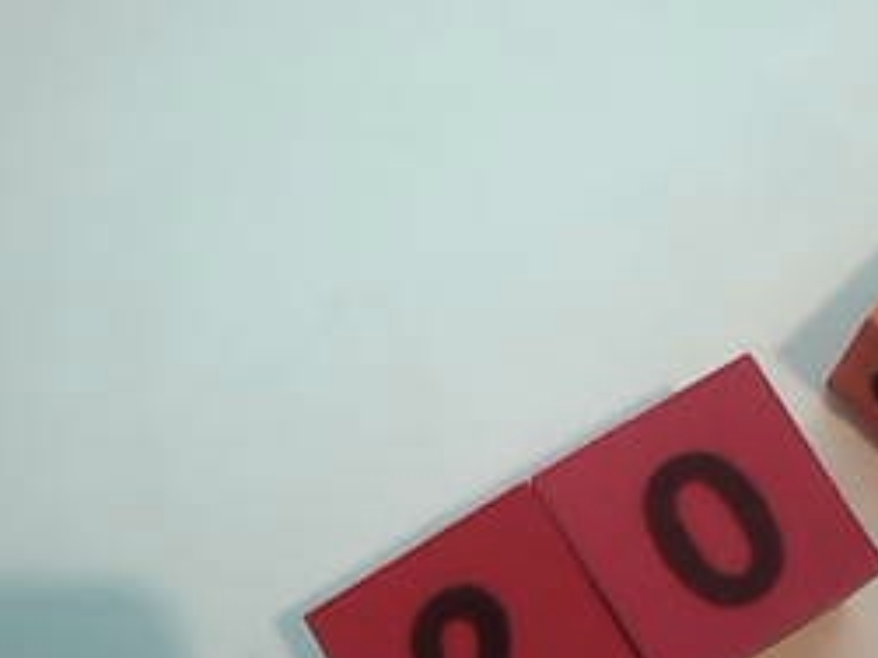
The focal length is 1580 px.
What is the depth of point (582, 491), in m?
0.307
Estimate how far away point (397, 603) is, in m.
0.302
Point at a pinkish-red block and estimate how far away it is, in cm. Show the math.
Position in the image: (704, 519)
Opposite edges: (643, 414), (778, 635)
Size in the image = sqrt((778 - 643)^2 + (635 - 414)^2) = 259 px
Real size: about 4.9 cm
Depth = focal length * real size / size in the image = 1580 * 4.9 / 259 = 29.9 cm
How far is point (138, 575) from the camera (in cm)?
35.5
